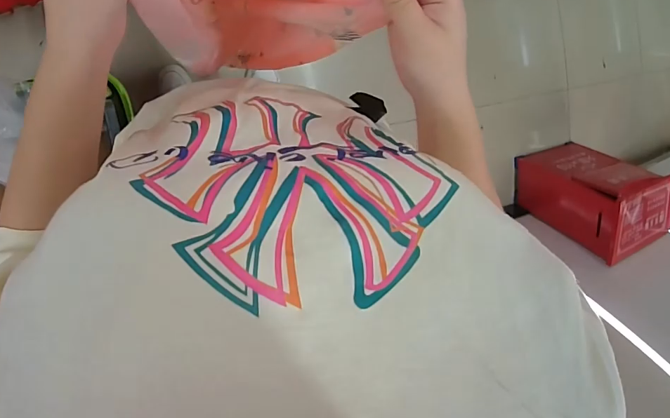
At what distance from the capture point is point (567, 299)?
0.214 metres

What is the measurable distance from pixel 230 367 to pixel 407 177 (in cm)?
13.1

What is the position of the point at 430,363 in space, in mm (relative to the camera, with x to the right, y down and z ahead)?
(43, 65, 173)

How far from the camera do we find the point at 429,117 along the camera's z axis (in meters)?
0.313

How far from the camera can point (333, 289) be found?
181 millimetres

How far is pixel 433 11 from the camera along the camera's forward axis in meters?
0.245

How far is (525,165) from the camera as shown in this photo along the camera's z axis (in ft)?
5.065

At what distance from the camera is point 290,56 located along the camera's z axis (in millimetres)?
509

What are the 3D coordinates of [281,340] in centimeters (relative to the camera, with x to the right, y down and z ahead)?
(-1.9, 5.1, 16.2)

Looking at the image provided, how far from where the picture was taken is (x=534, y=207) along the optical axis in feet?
4.962

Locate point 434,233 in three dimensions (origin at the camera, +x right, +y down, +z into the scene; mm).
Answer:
(49, 12, 208)

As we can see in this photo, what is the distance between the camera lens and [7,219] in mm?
234

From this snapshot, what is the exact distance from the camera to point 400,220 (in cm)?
20.7
